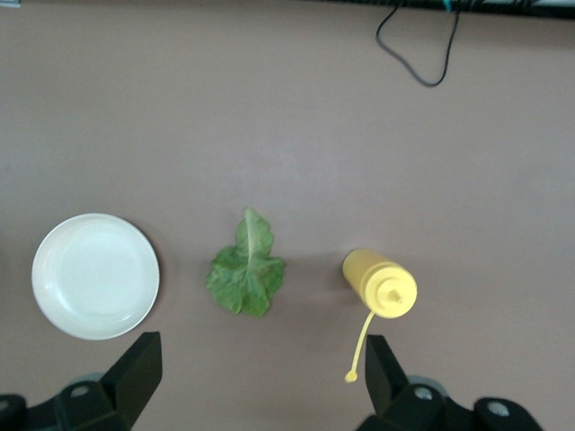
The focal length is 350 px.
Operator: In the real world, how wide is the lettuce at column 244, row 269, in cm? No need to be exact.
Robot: I'd estimate 11 cm.
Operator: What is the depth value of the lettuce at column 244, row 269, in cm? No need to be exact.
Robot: Roughly 55 cm from the viewpoint.
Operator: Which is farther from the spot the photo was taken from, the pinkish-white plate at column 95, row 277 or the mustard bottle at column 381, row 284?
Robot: Probably the pinkish-white plate.
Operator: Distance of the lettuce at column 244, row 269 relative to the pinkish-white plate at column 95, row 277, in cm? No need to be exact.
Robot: Looks like 24 cm.
